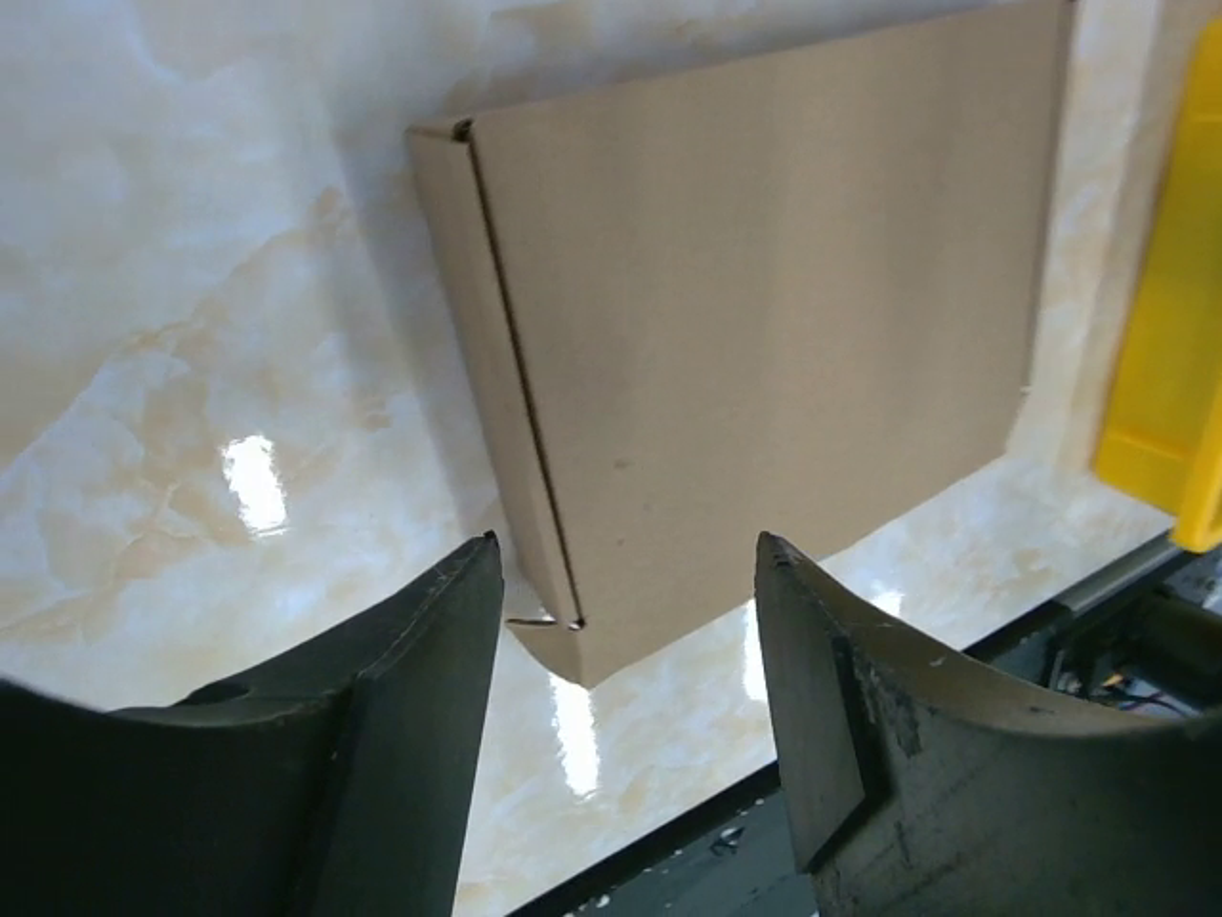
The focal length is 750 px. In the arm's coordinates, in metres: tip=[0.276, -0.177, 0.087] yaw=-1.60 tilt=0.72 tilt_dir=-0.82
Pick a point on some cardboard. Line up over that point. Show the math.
Cardboard: pixel (745, 281)
Spot straight below the gripper: (535, 481)
Offset right in the image ≈ 0.060 m
Offset up in the image ≈ 0.043 m
Image right, in the arm's axes = (cos(yaw), sin(yaw)) = (cos(-1.60), sin(-1.60)) = (-0.029, -1.000)
Image up, in the arm's axes = (-sin(yaw), cos(yaw)) = (1.000, -0.029)
Move = offset right * image right + offset up * image up = 0.060 * (-0.029, -1.000) + 0.043 * (1.000, -0.029) = (0.041, -0.061) m
Target = tip + move = (0.276, -0.177) + (0.041, -0.061) = (0.317, -0.238) m
Length of the move = sqrt(0.041^2 + (-0.061)^2) = 0.073 m
Already lined up (within 0.02 m)? 0.073 >= 0.02, so no
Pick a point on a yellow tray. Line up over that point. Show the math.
Yellow tray: pixel (1159, 444)
Spot straight below the gripper: (535, 481)
Offset right in the image ≈ 0.332 m
Offset up in the image ≈ -0.061 m (measured parallel to the ground, though from here the point appears above the landing spot)
Image right, in the arm's axes = (cos(yaw), sin(yaw)) = (cos(-1.60), sin(-1.60)) = (-0.029, -1.000)
Image up, in the arm's axes = (-sin(yaw), cos(yaw)) = (1.000, -0.029)
Move = offset right * image right + offset up * image up = 0.332 * (-0.029, -1.000) + (-0.061) * (1.000, -0.029) = (-0.071, -0.330) m
Target = tip + move = (0.276, -0.177) + (-0.071, -0.330) = (0.205, -0.507) m
Length of the move = sqrt((-0.071)^2 + (-0.330)^2) = 0.338 m
Already lined up (within 0.02 m)? 0.338 >= 0.02, so no
